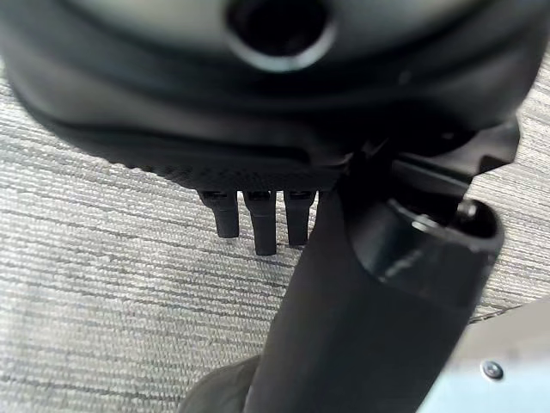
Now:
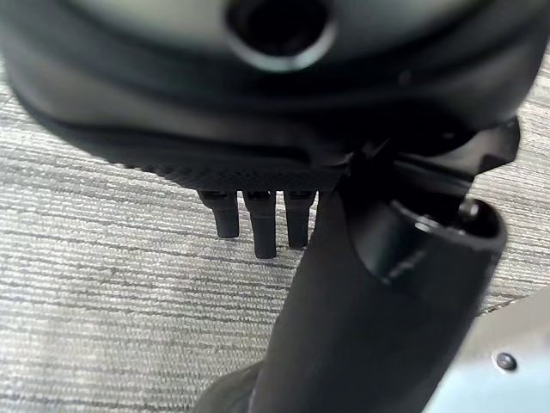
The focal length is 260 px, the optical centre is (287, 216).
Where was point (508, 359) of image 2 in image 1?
[495, 368]
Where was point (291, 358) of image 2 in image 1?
[291, 355]
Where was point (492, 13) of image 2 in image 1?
on the gripper
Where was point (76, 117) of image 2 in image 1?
on the gripper
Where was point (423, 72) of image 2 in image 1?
on the gripper
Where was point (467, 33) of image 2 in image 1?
on the gripper
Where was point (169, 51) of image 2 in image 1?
on the gripper
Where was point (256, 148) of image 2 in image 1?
on the gripper
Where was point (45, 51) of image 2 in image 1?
on the gripper
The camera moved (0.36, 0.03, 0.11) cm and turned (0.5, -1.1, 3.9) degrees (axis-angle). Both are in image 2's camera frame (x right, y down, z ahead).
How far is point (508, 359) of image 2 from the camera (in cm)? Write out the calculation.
In image 1: (495, 368)
Lens distortion: small
Without the rotation = (495, 368) rotated by (-0.5, 1.1, -3.9) degrees = (515, 359)
Parallax in x = 515 − 508 = 7 px, too small to triangulate
Depth by eye ≈ 12.0 cm
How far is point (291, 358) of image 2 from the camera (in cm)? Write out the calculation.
In image 1: (291, 355)
Lens distortion: small
Without the rotation = (291, 355) rotated by (-0.5, 1.1, -3.9) degrees = (306, 357)
Parallax in x = 306 − 291 = 15 px
Pixels from centre = 306 − 287 = 19 px
Depth = (focal length × move right − pixels from centre × move ahead) ÷ parallax = (260 × 0.36 − 19 × 0.11) ÷ 15 = (93.6 − 2.09) ÷ 15 = 91.51 ÷ 15 = 6.1 cm
